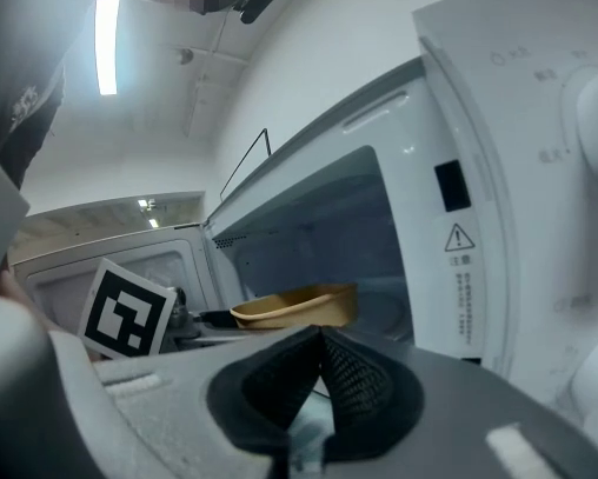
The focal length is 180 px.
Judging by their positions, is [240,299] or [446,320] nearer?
[446,320]

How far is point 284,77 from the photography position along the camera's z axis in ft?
3.50

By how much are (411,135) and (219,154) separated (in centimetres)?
284.6

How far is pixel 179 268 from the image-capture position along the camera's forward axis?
0.860 feet

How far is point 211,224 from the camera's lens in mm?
278

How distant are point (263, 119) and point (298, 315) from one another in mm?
1656

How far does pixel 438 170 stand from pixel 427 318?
79 millimetres

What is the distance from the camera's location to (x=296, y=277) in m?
0.43

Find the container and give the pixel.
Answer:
(292,305)

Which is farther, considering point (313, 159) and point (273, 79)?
point (273, 79)

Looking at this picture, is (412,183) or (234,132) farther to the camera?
(234,132)

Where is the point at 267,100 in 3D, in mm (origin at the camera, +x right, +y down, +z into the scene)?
(-289, -1157, 1268)

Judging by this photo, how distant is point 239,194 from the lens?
19.2cm

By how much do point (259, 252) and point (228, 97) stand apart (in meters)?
2.58

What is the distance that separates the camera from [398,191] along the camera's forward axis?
82 mm

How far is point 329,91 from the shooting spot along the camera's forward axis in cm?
80.4

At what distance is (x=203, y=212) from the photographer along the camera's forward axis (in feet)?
9.68

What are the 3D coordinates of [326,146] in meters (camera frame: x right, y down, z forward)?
(0.017, -0.060, 0.106)
